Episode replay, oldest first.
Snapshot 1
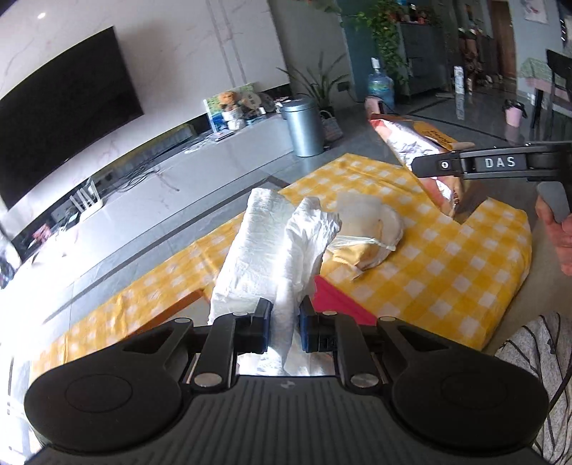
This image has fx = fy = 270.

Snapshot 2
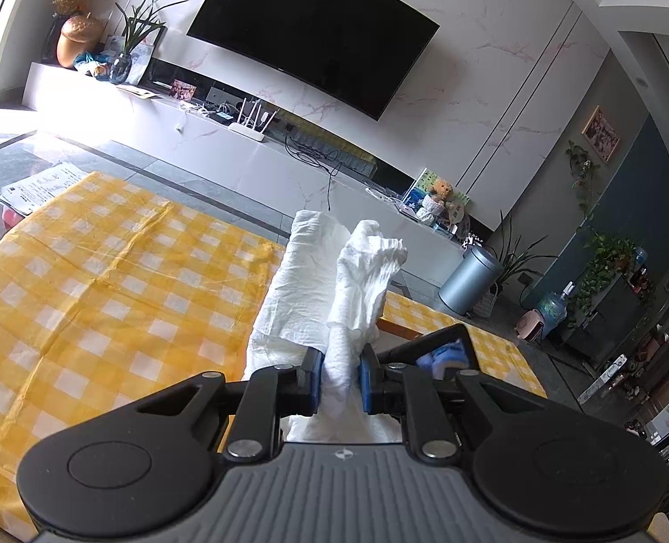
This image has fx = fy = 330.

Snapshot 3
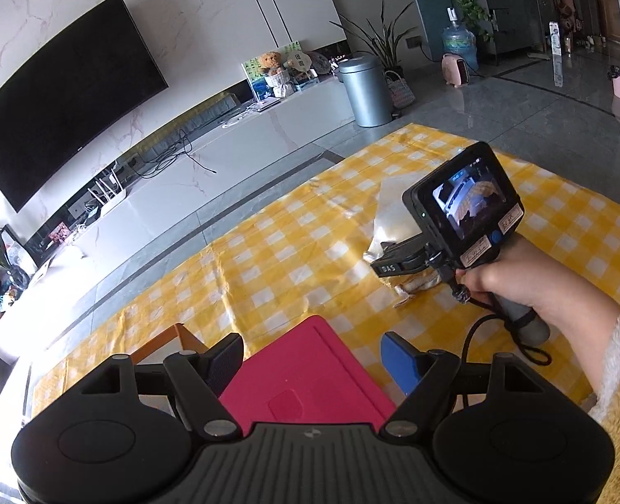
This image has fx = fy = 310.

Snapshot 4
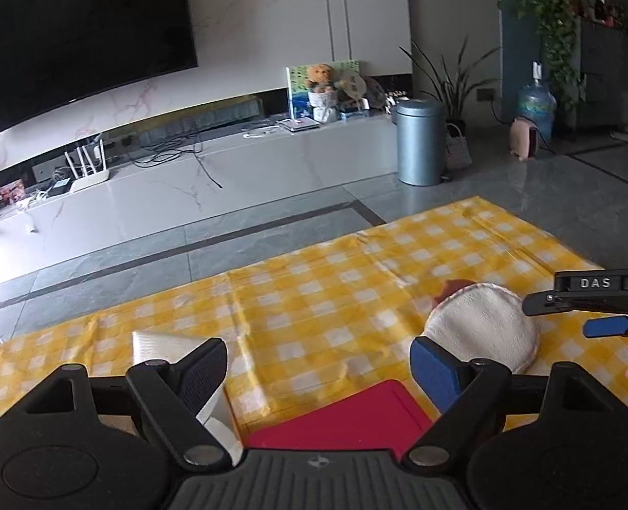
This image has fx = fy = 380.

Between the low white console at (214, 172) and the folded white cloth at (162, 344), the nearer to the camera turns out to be the folded white cloth.
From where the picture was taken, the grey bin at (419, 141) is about 163.7 centimeters away.
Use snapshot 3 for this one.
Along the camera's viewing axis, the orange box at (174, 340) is 28.3 centimeters out.
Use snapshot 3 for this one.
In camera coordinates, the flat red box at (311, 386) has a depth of 19.0 centimeters.
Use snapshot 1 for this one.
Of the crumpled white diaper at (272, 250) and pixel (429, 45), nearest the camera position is the crumpled white diaper at (272, 250).
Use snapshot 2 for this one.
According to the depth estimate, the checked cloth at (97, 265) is 33.8 centimeters from the camera.
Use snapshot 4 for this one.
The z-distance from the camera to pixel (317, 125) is 170.8 centimeters.
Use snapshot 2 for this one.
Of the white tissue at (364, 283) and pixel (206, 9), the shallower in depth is the white tissue at (364, 283).
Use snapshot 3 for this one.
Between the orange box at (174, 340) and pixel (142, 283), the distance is 123.0 centimeters.
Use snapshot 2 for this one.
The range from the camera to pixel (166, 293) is 37.2 centimeters.
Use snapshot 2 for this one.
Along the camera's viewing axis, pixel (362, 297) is 13.9 centimeters out.
